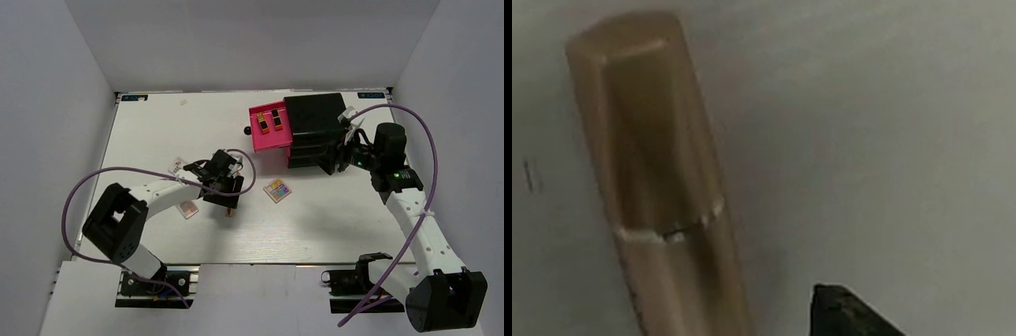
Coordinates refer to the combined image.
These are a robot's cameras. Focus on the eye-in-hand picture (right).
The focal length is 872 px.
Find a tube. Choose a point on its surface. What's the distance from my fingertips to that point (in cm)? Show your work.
Where the fingertips would meet: pixel (638, 302), depth ≈ 14.9 cm
Tube: pixel (672, 230), depth ≈ 15.1 cm
Ahead = object depth − fingertip depth = 15.1 − 14.9 = 0.2 cm
Right of the fingertips ≈ 0.6 cm
Down from the fingertips ≈ -1.2 cm
Straight-line distance = √(ahead² + right² + down²) = √(0.2² + 0.6² + (-1.2)²) = 1.4 cm
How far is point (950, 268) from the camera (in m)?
0.180
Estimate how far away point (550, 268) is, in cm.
16.8
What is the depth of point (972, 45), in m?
0.157
